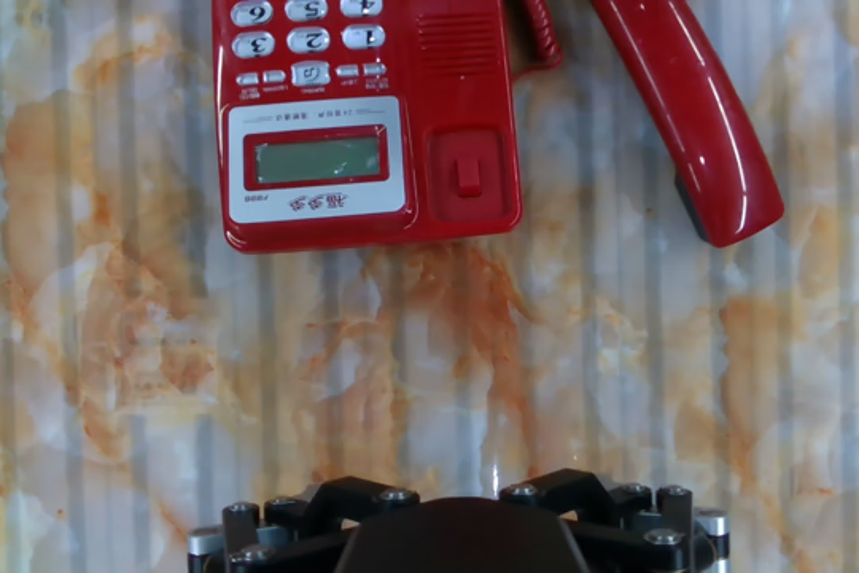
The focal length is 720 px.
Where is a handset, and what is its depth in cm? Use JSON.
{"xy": [684, 110], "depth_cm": 40.5}
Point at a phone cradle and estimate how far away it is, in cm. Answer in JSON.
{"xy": [470, 152], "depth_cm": 39.5}
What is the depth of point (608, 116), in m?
0.441
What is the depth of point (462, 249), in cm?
44.0
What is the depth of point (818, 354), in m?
0.445
